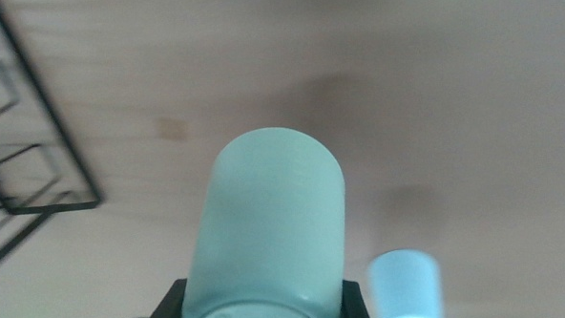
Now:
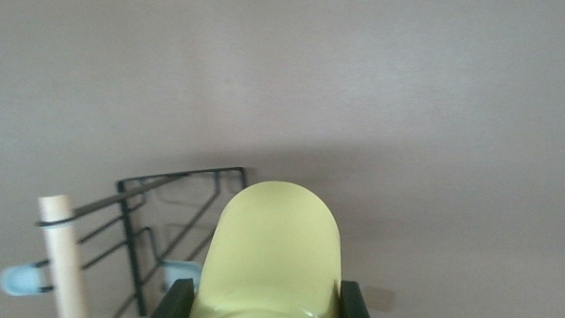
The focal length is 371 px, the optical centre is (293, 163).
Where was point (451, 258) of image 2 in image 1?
[223, 88]
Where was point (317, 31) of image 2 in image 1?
out of view
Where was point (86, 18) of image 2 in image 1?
out of view
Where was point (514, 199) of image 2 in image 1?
[277, 17]
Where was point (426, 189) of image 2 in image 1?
[181, 11]
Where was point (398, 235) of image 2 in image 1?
[165, 66]
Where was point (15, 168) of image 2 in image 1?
out of view
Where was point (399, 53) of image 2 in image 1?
out of view
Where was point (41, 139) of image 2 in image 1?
out of view
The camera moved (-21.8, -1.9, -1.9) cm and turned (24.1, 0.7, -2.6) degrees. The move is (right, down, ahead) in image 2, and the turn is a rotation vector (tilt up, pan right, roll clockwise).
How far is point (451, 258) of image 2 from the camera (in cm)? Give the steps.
In image 1: (223, 88)
Lens distortion: small
Without the rotation = (223, 88) rotated by (-24.1, -0.7, 2.6) degrees = (218, 243)
Shift in x = 218 − 451 = -233 px
Pixels from centre = 218 − 293 = -75 px
Depth = (focal length × move right − pixels from centre × move ahead) / shift = (371 × (-21.8) − (-75) × (-1.9)) / (-233) = (-8087.8 − 142.5) / (-233) = -8230.3 / (-233) = 35.3 cm
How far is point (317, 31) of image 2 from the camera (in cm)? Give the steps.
In image 1: out of view, so can't triangulate
Estimated depth ≈ 34.1 cm
